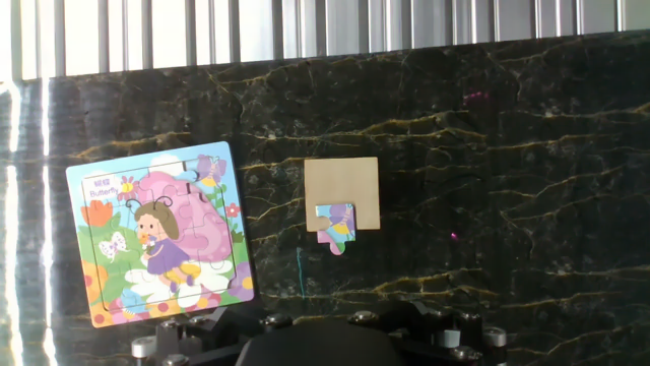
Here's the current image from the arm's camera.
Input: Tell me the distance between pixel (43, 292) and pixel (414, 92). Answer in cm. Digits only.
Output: 38.2
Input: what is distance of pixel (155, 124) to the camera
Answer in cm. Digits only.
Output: 41.7
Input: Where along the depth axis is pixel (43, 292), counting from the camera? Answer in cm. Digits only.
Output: 41.4
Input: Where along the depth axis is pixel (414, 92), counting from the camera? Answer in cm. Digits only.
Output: 42.0
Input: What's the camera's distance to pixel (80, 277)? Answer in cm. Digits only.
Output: 41.4
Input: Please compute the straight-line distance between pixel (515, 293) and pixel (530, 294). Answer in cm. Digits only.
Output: 1.4
